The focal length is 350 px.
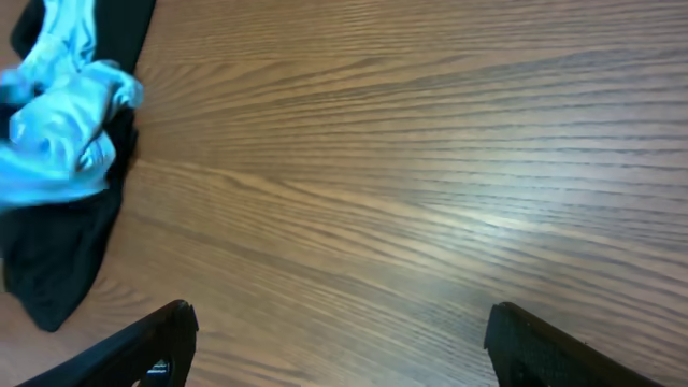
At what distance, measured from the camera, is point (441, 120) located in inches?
10.75

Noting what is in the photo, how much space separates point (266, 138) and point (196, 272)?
0.168m

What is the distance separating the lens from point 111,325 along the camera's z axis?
0.443m

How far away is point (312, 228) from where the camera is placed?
318 millimetres

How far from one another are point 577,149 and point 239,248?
302 millimetres

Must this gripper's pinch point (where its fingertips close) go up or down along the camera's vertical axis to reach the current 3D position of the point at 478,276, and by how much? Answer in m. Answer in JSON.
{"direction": "down", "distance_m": 0.026}

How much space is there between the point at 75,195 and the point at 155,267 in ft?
0.481

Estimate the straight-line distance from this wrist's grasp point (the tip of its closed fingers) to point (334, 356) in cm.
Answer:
22.5

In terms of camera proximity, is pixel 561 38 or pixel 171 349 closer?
pixel 171 349

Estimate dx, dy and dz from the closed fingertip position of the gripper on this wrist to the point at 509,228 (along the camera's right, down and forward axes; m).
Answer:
(0.118, -0.009, 0.148)

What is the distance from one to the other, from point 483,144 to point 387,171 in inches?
3.00

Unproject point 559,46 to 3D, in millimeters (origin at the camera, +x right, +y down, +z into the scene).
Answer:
(152, -101, 240)

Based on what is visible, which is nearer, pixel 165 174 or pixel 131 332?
pixel 131 332

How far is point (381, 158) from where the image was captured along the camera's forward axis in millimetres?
293

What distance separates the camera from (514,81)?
251 millimetres

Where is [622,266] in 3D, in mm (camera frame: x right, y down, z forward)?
(173, 45, 211)

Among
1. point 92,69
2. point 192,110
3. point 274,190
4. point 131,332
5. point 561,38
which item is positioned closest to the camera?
point 131,332

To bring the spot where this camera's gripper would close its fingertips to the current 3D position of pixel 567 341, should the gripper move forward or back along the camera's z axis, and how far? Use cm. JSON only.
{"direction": "back", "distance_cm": 2.5}

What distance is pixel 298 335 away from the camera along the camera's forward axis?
0.313 m

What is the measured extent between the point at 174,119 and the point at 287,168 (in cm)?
18.8

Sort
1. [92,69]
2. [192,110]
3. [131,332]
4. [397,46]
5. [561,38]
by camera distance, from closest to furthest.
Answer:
[131,332] < [561,38] < [397,46] < [192,110] < [92,69]

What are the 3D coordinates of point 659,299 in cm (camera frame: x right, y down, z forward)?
(18.6, 6.3, 20.2)

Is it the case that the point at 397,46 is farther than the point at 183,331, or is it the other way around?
the point at 397,46

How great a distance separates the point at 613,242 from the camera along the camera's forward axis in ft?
0.705

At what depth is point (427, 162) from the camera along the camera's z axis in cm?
27.5

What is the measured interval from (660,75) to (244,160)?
337mm

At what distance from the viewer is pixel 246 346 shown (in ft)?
1.111
